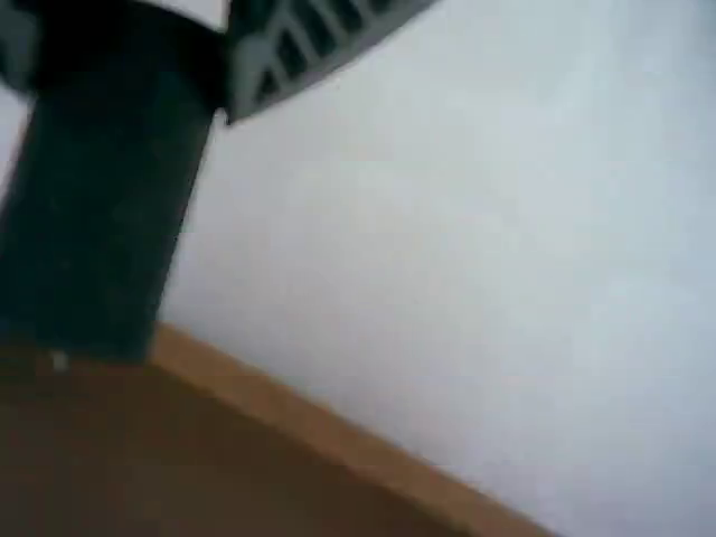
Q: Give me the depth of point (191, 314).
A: about 229 mm
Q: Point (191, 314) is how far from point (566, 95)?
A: about 186 mm
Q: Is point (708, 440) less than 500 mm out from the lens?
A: yes
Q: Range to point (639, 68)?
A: about 208 mm
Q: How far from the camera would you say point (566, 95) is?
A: about 211 mm
